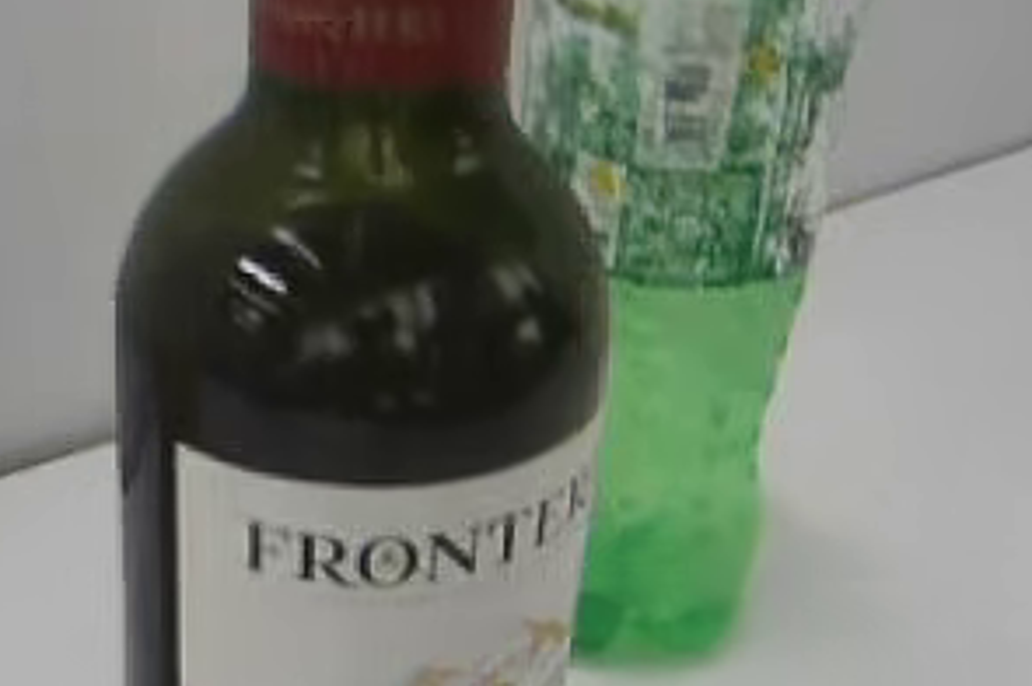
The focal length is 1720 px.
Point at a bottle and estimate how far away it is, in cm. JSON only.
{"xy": [365, 299], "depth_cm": 18.0}
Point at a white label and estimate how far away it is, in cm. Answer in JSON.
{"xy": [372, 631], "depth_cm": 19.4}
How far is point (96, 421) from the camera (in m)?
0.430
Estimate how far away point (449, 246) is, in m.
0.182
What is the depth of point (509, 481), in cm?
19.0
